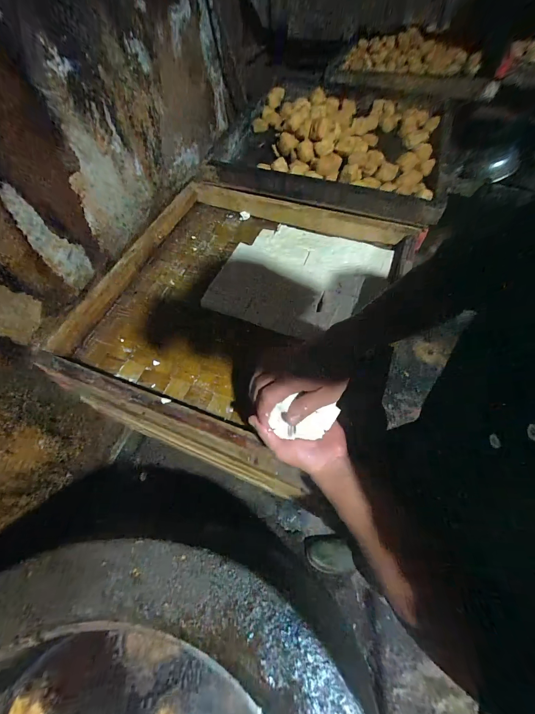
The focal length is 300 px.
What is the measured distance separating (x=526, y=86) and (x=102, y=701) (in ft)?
6.69

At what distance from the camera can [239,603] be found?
55.2 cm

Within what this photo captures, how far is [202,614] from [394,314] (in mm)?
688

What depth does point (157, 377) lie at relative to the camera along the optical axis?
564 mm

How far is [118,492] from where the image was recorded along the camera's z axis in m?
1.28

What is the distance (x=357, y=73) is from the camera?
41.89 inches

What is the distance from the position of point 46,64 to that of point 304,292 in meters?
0.81

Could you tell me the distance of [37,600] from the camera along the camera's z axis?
1.856 feet

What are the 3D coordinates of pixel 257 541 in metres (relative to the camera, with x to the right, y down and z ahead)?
(-0.038, 0.686, 1.101)

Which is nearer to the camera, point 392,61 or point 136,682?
point 136,682

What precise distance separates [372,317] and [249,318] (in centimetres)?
25.8

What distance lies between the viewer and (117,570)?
57.7cm

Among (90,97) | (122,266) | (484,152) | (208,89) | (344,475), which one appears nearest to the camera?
(344,475)

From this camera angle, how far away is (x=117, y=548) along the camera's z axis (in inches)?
23.81

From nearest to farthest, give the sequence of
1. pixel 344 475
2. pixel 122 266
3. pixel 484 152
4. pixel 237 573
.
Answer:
pixel 344 475 → pixel 237 573 → pixel 122 266 → pixel 484 152

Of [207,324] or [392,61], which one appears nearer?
[207,324]

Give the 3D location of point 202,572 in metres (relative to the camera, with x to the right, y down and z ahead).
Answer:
(-0.128, 0.422, 0.580)

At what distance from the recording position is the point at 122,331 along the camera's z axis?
618mm

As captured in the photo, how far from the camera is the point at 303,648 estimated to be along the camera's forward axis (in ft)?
1.70

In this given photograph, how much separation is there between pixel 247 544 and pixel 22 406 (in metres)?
0.88

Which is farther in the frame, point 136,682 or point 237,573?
point 136,682

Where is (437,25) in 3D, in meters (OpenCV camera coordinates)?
(0.621, -1.216, 1.114)

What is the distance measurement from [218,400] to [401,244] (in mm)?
545
